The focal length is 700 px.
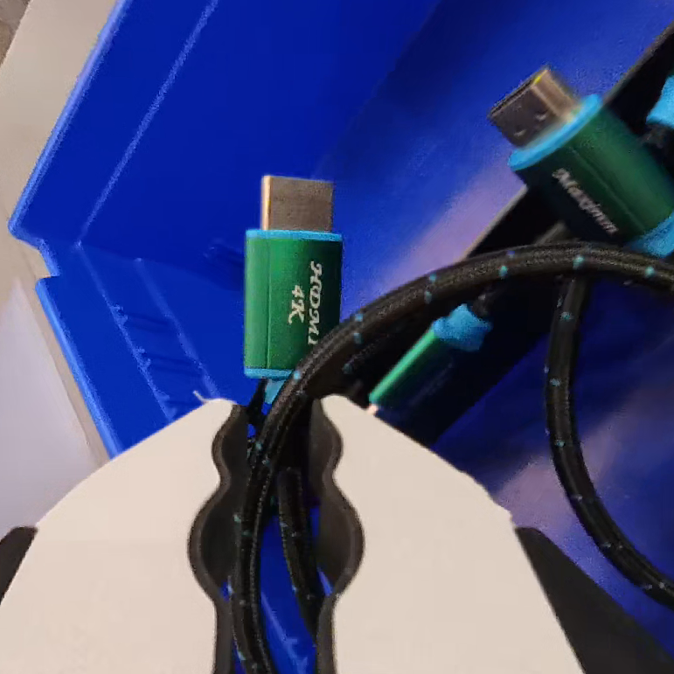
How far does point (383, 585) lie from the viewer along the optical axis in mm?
81

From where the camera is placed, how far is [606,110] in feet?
0.399

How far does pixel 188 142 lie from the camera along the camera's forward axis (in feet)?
0.909

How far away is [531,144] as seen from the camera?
0.408ft

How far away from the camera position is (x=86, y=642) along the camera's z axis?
70 millimetres

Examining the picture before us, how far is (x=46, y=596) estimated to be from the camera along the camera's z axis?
0.249 feet

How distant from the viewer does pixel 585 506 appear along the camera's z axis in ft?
0.505
